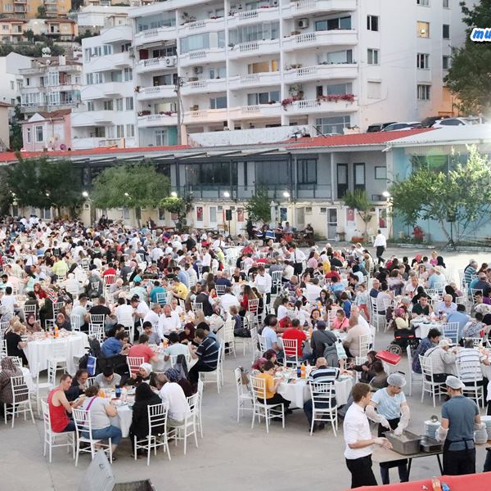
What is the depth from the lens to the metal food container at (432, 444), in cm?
1051.6
